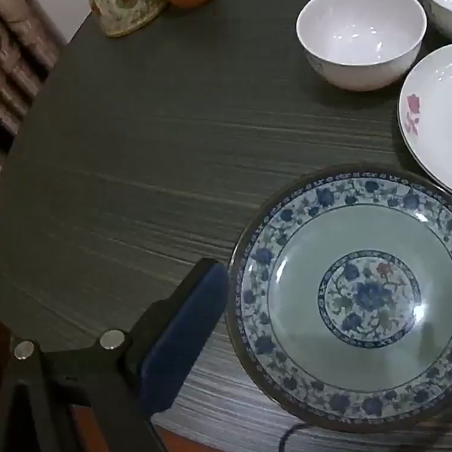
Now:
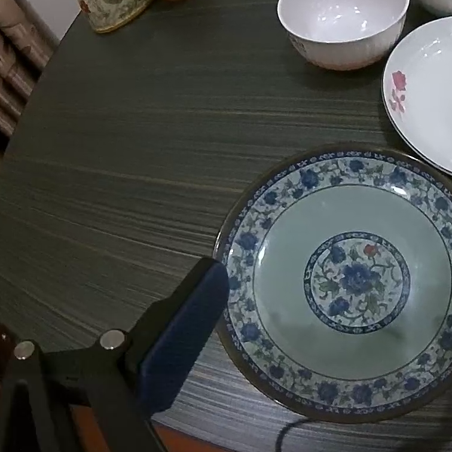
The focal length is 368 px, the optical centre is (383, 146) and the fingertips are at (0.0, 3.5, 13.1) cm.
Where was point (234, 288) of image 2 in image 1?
[249, 302]
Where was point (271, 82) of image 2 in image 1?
[285, 98]
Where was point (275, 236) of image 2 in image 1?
[290, 252]
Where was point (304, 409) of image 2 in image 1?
[315, 419]
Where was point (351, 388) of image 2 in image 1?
[362, 399]
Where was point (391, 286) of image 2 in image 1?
[402, 303]
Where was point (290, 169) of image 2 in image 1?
[306, 187]
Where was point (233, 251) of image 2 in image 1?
[249, 266]
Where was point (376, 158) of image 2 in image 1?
[391, 180]
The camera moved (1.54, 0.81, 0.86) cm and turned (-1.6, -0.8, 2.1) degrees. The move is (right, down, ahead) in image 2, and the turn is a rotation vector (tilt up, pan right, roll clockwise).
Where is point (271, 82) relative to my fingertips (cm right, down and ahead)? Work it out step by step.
Match in image 1: (285, 98)
Lens distortion: too large to triangulate
Depth by eye ~ 32.5 cm
Right of the camera ~ -10.3 cm
Down from the camera ~ -5.9 cm
Offset = (right, down, depth) - fingertips = (-10.3, -5.9, 32.5) - (0.0, 3.5, 13.1) = (-10.3, -9.4, 19.4) cm
Is that point where the fingertips would close? no
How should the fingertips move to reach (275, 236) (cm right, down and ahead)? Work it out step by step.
Match in image 1: (290, 252)
Lens distortion: small
Without the rotation = (290, 252) rotated by (1.6, 0.8, -2.1) degrees = (300, 244)
Parallax in x = 300 - 275 = 25 px
Pixels from centre = 300 - 383 = -83 px
Depth = (focal length * move right - pixels from centre * move ahead) / parallax = (368 * 1.54 - (-83) * 0.86) / 25 = (566.72 - (-71.38)) / 25 = 638.1 / 25 = 25.5 cm
Right of the camera ~ -7.9 cm
Down from the camera ~ 6.5 cm
Offset = (right, down, depth) - fingertips = (-7.9, 6.5, 25.5) - (0.0, 3.5, 13.1) = (-7.9, 3.0, 12.4) cm
Is that point where the fingertips would close? no
